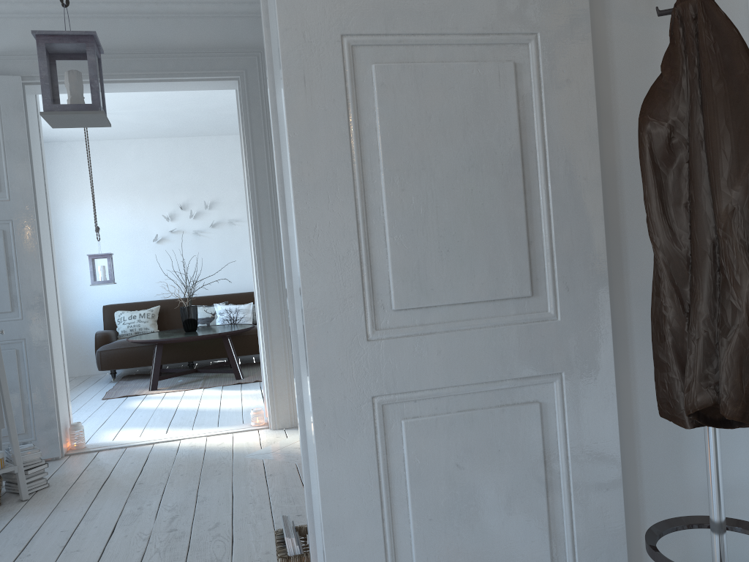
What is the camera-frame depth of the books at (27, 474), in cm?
344.7
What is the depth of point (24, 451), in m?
3.430
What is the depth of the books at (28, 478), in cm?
344.6
